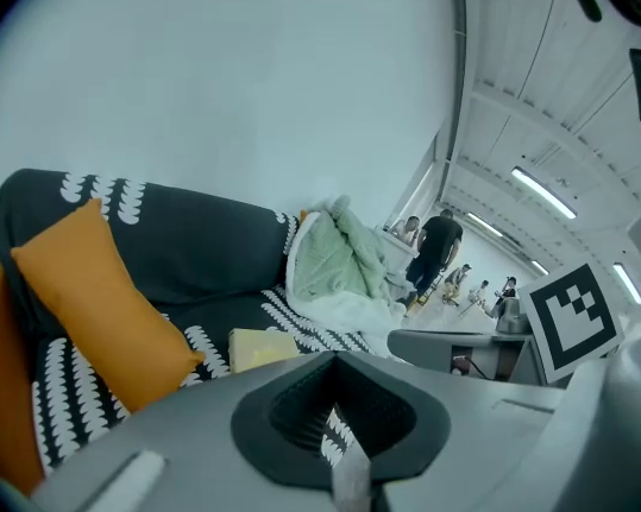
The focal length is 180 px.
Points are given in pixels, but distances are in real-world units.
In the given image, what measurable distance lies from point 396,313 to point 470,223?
6176mm

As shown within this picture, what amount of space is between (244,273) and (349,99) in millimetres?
786

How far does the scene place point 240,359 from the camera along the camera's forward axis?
330mm

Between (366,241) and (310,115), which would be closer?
(310,115)

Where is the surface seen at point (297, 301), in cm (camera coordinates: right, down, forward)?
(-8.6, 16.9, 66.0)

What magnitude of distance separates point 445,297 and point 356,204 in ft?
17.143

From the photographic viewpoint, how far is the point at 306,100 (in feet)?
1.598

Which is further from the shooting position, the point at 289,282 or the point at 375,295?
the point at 375,295

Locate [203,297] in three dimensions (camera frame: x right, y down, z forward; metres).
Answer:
(-0.358, 0.123, 0.497)

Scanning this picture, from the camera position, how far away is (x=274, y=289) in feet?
2.496

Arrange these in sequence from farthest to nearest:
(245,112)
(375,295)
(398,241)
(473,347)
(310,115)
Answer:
(398,241) → (375,295) → (310,115) → (245,112) → (473,347)

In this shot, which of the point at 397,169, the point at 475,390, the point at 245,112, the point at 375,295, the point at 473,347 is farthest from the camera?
the point at 397,169

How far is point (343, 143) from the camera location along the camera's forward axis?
74.3 cm

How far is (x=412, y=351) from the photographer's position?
0.467 ft

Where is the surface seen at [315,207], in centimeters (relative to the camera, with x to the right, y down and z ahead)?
(-2.3, -22.4, 81.1)

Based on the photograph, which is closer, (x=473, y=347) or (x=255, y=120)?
(x=473, y=347)

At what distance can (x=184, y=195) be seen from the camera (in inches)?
15.32

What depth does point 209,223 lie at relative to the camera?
453mm

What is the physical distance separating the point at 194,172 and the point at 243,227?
21.1 cm

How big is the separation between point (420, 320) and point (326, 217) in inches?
113.18

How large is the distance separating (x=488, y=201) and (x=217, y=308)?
580.4 centimetres

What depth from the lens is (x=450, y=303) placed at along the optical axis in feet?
15.009

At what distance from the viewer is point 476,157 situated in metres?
2.600
